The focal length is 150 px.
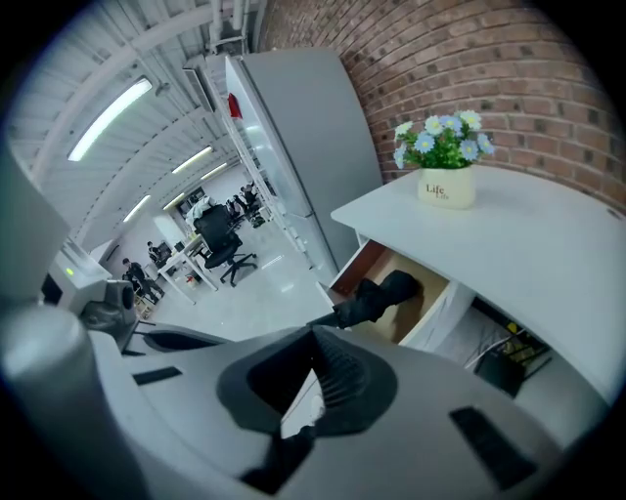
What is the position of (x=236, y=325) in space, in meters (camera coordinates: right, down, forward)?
(-0.796, 0.769, 1.321)

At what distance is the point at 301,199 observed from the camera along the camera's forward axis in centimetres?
67.1

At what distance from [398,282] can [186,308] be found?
9.725 ft

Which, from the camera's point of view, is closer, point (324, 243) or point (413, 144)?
point (413, 144)

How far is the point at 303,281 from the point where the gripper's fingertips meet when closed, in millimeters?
1385

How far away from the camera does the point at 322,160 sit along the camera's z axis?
632 millimetres

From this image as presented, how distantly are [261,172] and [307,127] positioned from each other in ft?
1.99

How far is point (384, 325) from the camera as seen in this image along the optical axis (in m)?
0.38

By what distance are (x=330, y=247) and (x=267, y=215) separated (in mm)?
3250

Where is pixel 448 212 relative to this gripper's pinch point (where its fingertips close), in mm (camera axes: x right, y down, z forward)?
(270, -129, 117)

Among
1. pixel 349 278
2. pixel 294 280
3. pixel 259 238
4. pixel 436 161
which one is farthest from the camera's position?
pixel 259 238

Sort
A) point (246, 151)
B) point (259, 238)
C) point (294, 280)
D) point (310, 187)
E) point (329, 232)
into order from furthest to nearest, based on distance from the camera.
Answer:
1. point (259, 238)
2. point (294, 280)
3. point (246, 151)
4. point (329, 232)
5. point (310, 187)

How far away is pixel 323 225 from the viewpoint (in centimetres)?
76.5

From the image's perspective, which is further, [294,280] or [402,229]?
[294,280]

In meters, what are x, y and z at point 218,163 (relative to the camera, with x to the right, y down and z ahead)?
(-2.869, -2.651, 3.618)

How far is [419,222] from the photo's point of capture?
24.5 cm

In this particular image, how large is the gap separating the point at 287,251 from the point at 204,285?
1.69 metres

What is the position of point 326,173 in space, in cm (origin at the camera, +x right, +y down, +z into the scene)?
(6.1, -37.7, 66.4)

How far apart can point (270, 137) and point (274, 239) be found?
7.072 feet

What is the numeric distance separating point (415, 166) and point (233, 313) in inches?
79.72

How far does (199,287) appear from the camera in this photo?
2.29 meters

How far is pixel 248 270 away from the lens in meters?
2.05

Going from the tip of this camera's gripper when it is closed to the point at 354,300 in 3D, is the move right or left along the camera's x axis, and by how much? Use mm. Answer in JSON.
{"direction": "right", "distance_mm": 98}

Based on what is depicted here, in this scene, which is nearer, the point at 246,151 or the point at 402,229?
the point at 402,229

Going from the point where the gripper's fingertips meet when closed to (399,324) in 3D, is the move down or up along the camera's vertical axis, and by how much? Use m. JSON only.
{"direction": "down", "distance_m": 0.155}

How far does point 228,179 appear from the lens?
3.93 metres

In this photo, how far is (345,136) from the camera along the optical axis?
623 millimetres
